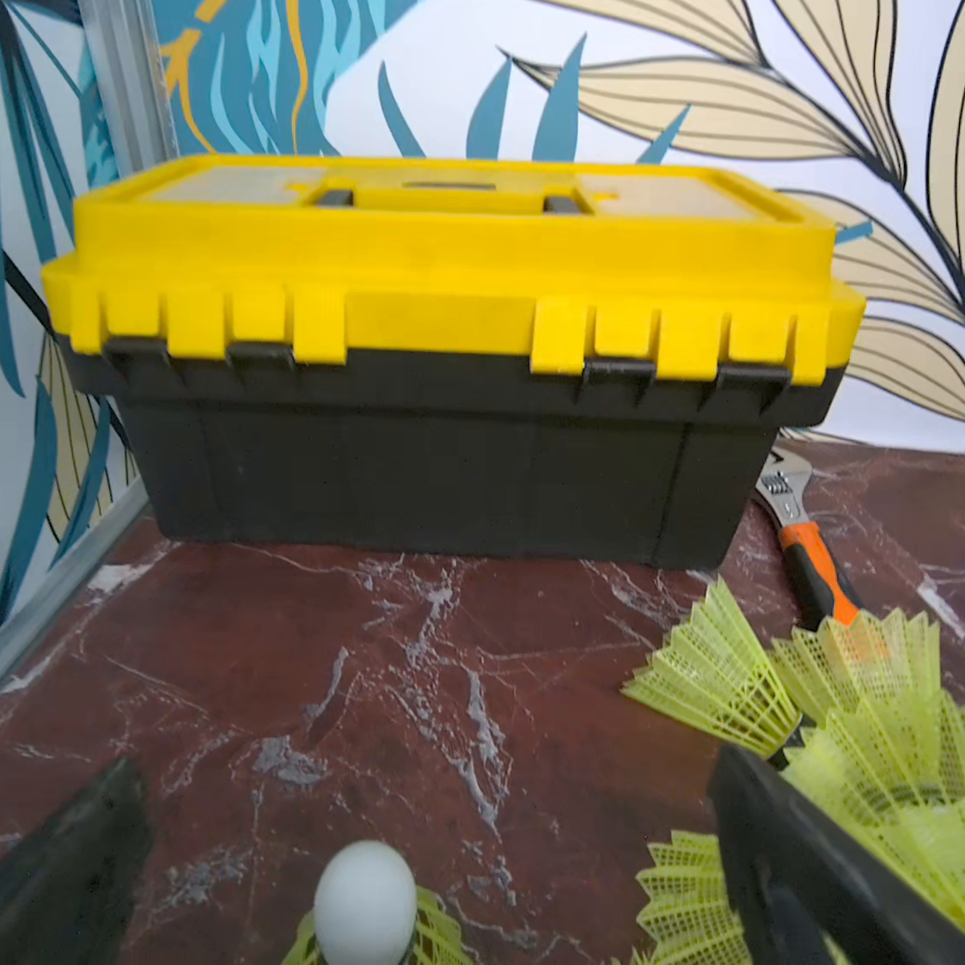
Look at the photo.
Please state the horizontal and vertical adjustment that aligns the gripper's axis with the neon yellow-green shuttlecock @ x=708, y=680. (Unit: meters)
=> Move 0.111 meters right and 0.092 meters down.
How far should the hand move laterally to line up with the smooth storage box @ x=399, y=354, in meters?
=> My estimate is 0.013 meters left.
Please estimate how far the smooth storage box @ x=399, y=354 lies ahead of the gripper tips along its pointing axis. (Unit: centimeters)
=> Approximately 18.0 centimeters.
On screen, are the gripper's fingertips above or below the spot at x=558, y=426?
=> In the camera image, the gripper's fingertips are below the spot at x=558, y=426.
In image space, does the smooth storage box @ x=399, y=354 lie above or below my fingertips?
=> In the picture, the smooth storage box @ x=399, y=354 is above the fingertips.
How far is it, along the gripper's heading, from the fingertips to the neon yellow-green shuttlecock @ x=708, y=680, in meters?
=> About 0.103 meters along the axis.
